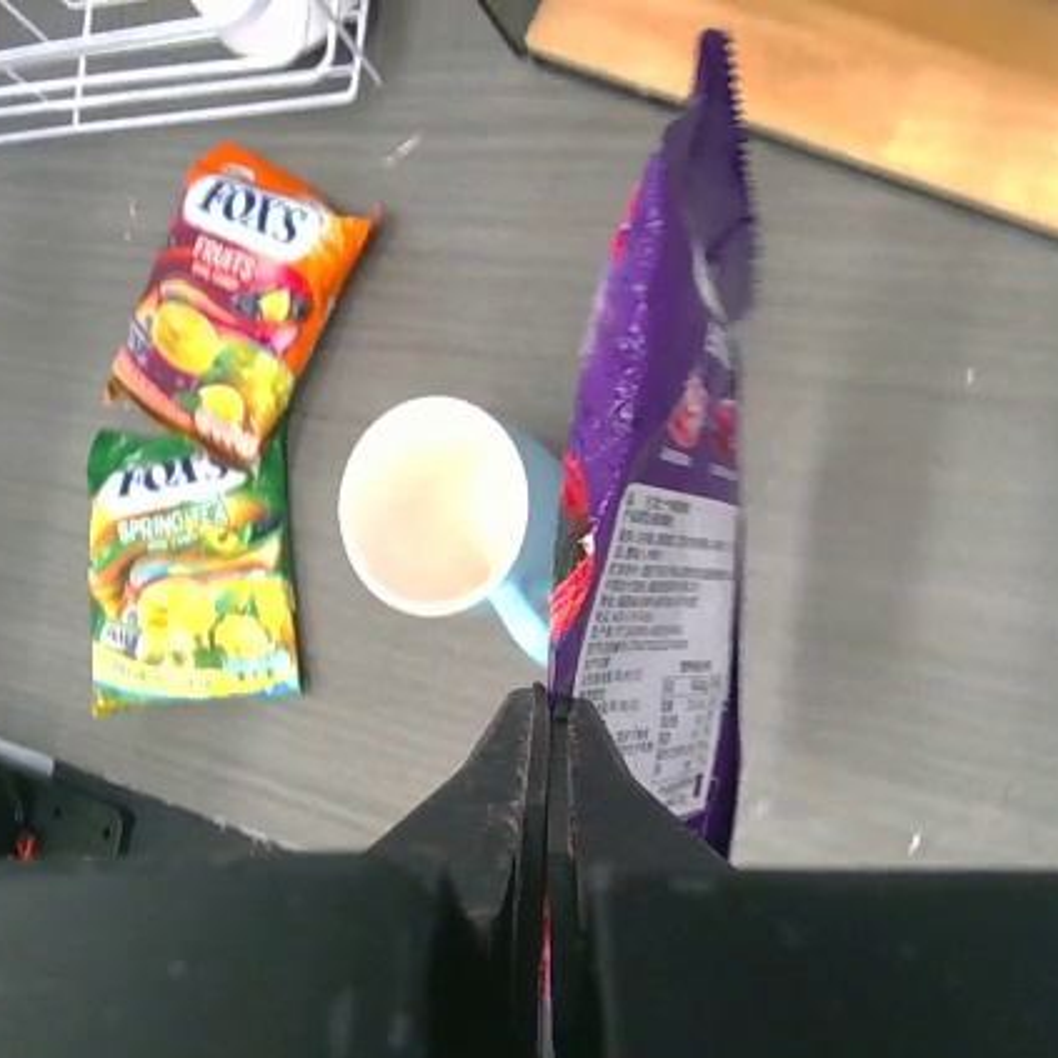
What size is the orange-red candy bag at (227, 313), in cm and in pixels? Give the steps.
Physical size ≈ 14.9 cm
Edge pixels: (173, 427), (294, 175)
Size in pixels = √((294 - 173)² + (427 - 175)²) = 280 px
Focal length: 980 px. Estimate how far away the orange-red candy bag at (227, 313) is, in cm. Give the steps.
Distance from the camera = focal length × physical size / size in pixels = 980 × 14.9 / 280 = 52.1 cm
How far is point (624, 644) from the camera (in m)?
0.152
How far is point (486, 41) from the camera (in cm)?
49.0
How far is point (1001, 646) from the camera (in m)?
0.392
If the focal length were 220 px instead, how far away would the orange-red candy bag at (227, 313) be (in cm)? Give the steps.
Distance from the camera = focal length × physical size / size in pixels = 220 × 14.9 / 280 = 11.7 cm
